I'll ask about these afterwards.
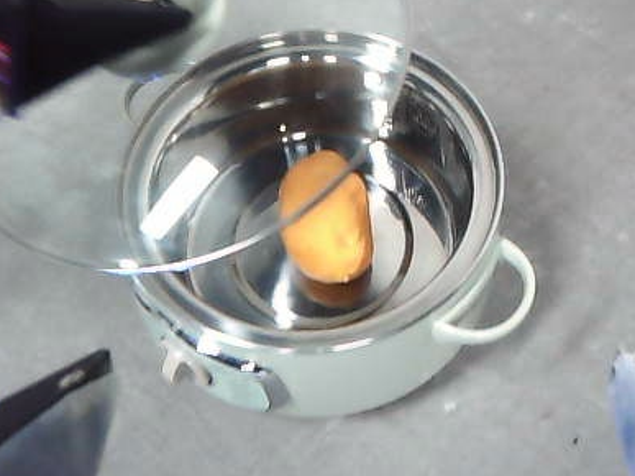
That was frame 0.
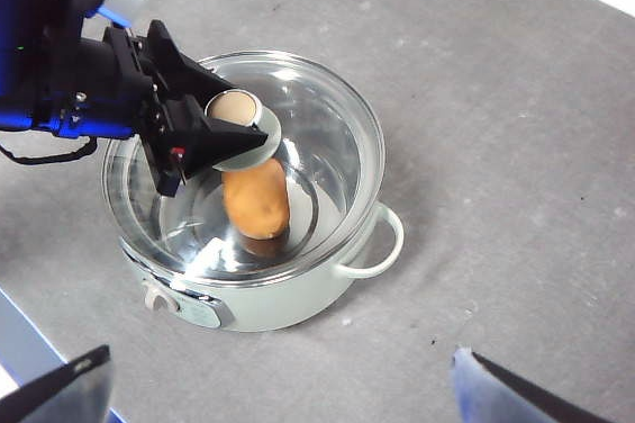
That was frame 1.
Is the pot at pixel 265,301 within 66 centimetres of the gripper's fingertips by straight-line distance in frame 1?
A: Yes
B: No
A
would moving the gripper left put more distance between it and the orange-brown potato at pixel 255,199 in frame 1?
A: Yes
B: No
B
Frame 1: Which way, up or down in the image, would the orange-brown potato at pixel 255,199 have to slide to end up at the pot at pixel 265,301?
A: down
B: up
A
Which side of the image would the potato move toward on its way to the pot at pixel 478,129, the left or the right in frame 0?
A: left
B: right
B
